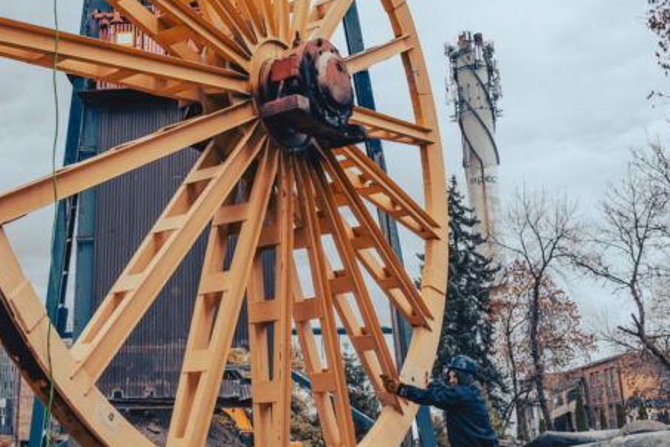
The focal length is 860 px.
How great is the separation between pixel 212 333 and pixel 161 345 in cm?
1280

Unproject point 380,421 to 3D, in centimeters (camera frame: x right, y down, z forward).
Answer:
(32, 149, 665)

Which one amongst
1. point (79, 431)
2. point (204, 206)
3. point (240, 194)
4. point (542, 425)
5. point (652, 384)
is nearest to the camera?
point (79, 431)

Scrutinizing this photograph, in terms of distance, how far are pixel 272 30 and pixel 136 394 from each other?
12936 millimetres

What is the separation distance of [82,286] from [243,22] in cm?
1261

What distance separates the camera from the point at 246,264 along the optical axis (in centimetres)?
525

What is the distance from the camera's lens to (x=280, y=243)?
580cm

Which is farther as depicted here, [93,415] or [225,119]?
[225,119]

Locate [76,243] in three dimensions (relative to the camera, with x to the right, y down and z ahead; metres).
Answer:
(-5.26, 0.41, 16.97)

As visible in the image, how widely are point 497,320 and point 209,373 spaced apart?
91.7ft

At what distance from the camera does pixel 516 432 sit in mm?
33938

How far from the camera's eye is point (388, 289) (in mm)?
7356

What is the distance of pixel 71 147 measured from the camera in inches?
682

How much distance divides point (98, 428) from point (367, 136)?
3.29 metres

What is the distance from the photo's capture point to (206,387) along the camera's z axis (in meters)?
4.86

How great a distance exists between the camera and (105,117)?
60.2ft

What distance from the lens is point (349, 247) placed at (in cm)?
648

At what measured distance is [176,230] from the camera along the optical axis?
4.80 metres

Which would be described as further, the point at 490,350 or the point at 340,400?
the point at 490,350

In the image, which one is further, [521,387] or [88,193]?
[521,387]

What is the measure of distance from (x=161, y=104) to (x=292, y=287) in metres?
13.5

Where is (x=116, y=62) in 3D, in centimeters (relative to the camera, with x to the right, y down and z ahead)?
(-121, -88, 459)

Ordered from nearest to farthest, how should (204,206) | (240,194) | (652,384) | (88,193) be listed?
(204,206) → (240,194) → (88,193) → (652,384)
